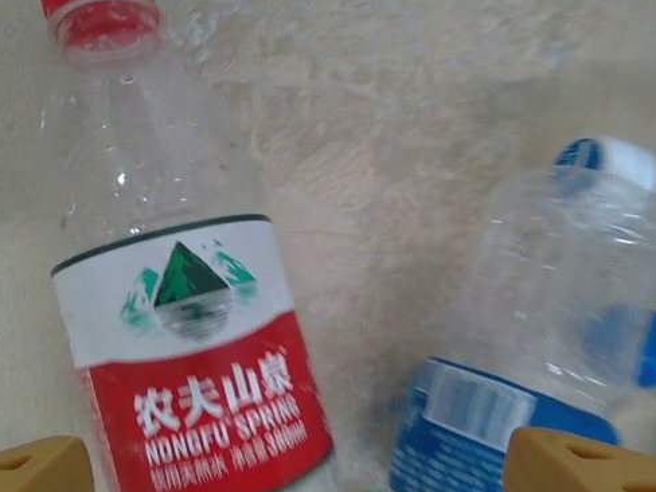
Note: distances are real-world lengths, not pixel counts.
spatial distance the point at x=644, y=172 to the point at x=456, y=229	67 millimeters
deeper object, the point at x=590, y=67 vs the point at x=313, y=27	The point at x=590, y=67
the point at x=456, y=229 distance to camera	217 millimeters
Euclidean the point at x=512, y=472–the point at x=313, y=27	170 millimeters
